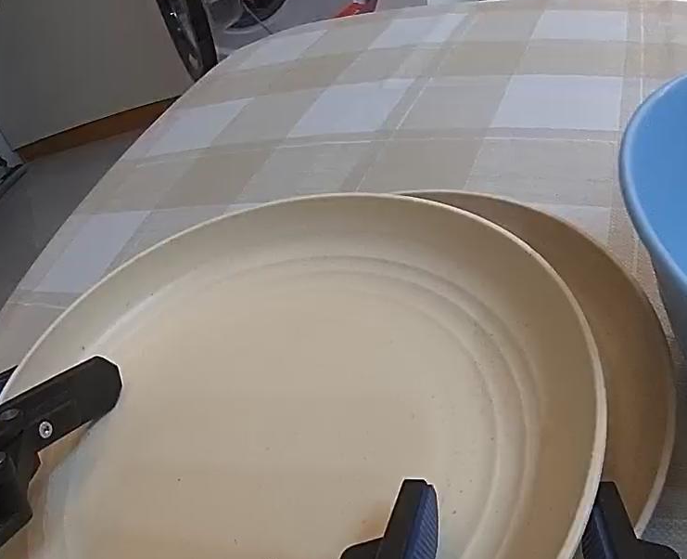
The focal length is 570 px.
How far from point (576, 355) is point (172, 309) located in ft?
0.512

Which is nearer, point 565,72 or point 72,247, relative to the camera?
point 565,72

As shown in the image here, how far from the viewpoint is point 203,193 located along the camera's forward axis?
37.1cm

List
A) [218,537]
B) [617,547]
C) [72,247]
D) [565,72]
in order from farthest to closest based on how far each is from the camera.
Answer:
1. [72,247]
2. [565,72]
3. [218,537]
4. [617,547]

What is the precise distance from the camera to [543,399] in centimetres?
13.5

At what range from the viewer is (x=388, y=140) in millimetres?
344

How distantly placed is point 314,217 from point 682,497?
0.167 m

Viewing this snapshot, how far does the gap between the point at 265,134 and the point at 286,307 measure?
0.774ft

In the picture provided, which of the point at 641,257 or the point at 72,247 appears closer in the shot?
the point at 641,257

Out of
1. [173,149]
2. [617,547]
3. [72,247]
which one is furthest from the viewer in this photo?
[173,149]

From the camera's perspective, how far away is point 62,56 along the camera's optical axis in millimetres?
1749

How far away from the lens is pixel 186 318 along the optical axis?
0.711 feet

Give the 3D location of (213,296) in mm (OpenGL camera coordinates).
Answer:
(-52, -6, -221)

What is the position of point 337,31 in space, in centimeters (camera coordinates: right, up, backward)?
(-2.0, 25.3, -54.6)

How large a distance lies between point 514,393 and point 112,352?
0.498 feet

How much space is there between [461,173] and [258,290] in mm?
138

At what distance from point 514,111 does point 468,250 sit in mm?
186

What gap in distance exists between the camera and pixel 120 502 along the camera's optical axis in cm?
16.9

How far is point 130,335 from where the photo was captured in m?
0.215

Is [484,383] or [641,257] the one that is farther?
[641,257]

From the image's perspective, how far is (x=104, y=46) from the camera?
166.6 centimetres

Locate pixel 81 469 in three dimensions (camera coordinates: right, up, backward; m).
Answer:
(-0.098, -0.061, -0.181)

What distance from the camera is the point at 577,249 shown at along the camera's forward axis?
18.3cm
